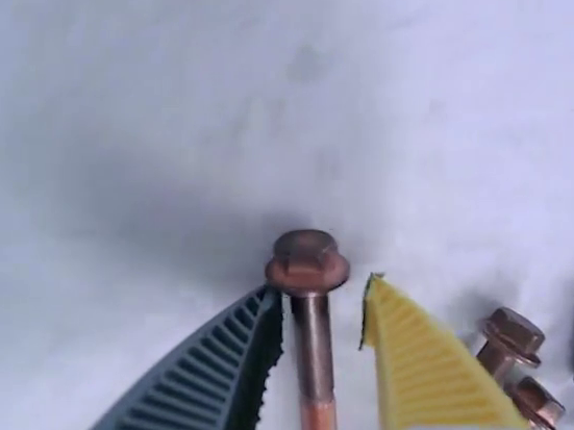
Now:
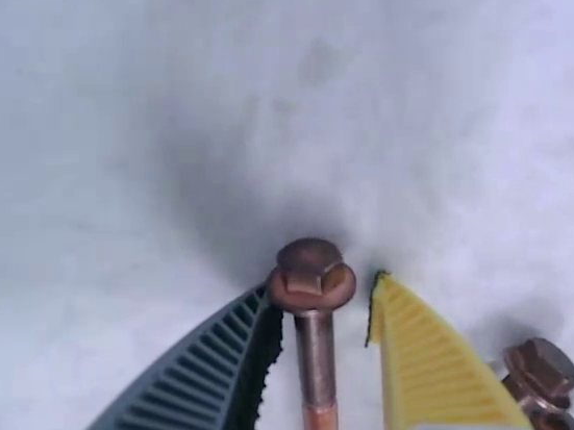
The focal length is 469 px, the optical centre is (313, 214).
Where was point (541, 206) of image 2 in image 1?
[490, 187]
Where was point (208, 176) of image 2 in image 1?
[201, 183]
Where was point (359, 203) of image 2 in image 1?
[343, 198]
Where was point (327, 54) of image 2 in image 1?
[307, 61]
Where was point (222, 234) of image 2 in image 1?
[216, 242]
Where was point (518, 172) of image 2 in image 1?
[469, 158]
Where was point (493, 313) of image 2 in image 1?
[463, 291]
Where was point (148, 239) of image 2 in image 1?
[140, 255]
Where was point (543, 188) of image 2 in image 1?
[489, 171]
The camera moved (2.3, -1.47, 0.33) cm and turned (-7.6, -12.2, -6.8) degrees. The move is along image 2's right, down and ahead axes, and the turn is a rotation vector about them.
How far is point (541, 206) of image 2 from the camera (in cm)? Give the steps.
Same point in image 1: (490, 187)
Lens distortion: small
With the camera's turn undone = (490, 187) rotated by (7.6, 12.2, 6.8) degrees = (626, 147)
Parallax in x = 626 − 541 = 85 px
Pixels from centre = 626 − 313 = 313 px
Depth = (focal length × move right − pixels from centre × move ahead) ÷ parallax = (469 × 2.3 − 313 × 0.33) ÷ 85 = (1078.7 − 103.29) ÷ 85 = 975.41 ÷ 85 = 11.5 cm
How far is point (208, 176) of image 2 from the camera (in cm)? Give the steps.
Same point in image 1: (201, 183)
Lens distortion: small
With the camera's turn undone = (201, 183) rotated by (7.6, 12.2, 6.8) degrees = (310, 114)
Parallax in x = 310 − 208 = 102 px
Pixels from centre = 310 − 313 = -3 px
Depth = (focal length × move right − pixels from centre × move ahead) ÷ parallax = (469 × 2.3 − (-3) × 0.33) ÷ 102 = (1078.7 − (-0.99)) ÷ 102 = 1079.69 ÷ 102 = 10.6 cm
